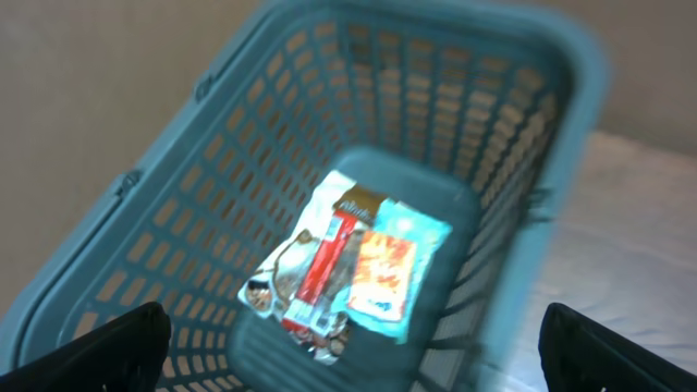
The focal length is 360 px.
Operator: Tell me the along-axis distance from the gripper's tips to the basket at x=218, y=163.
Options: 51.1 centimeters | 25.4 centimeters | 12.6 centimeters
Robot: 25.4 centimeters
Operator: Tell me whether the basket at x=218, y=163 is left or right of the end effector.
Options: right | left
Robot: left
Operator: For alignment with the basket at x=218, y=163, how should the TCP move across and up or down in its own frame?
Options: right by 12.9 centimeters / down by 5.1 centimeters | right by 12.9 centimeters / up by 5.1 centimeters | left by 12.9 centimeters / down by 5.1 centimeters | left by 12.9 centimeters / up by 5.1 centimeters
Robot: left by 12.9 centimeters / down by 5.1 centimeters
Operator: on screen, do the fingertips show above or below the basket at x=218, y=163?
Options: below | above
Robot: below
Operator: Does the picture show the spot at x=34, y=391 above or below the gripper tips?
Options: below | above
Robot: below
